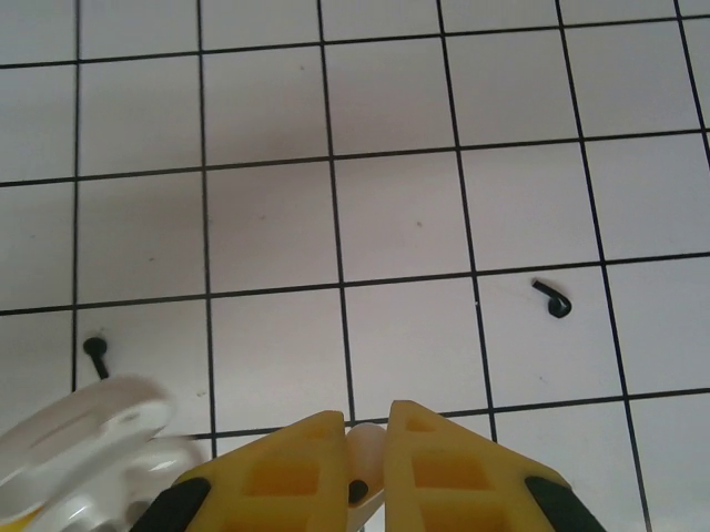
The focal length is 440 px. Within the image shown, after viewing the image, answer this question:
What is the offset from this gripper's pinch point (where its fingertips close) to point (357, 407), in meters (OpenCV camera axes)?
(0.000, 0.064, 0.221)

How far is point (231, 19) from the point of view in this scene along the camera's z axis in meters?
0.359

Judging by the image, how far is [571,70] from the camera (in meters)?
0.355

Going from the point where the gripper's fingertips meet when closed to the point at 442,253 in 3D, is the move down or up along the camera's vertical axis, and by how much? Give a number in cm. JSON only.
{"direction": "up", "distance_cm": 4.8}

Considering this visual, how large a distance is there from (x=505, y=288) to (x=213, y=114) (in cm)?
26.4

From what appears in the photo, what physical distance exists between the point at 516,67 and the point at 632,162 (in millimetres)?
120

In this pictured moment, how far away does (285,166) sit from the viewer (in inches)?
13.41

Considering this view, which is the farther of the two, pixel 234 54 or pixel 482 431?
pixel 234 54

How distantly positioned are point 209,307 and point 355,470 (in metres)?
0.260

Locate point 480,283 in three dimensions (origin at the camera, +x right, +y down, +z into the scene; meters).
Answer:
(0.095, 0.009, 0.328)

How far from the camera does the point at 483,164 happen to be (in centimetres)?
34.2

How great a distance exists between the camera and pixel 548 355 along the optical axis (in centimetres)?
32.0

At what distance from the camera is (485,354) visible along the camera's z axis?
320mm

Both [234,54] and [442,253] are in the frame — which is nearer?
[442,253]

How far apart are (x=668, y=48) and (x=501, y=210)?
0.662 ft

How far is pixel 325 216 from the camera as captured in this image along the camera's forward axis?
0.335 m

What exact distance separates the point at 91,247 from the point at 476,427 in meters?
0.315

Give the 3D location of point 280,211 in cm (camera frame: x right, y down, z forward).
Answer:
(-5.7, -4.5, 33.5)

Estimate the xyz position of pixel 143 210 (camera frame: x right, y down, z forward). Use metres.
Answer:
(-0.162, -0.047, 0.334)

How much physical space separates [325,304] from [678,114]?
322mm

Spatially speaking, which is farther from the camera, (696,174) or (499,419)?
(696,174)

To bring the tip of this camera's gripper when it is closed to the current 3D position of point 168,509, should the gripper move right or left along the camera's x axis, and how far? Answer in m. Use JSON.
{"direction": "left", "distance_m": 0.026}

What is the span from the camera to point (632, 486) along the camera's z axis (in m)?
0.307

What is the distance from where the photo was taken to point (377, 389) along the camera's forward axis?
31.6cm

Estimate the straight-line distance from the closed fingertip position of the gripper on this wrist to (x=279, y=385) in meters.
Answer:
0.235
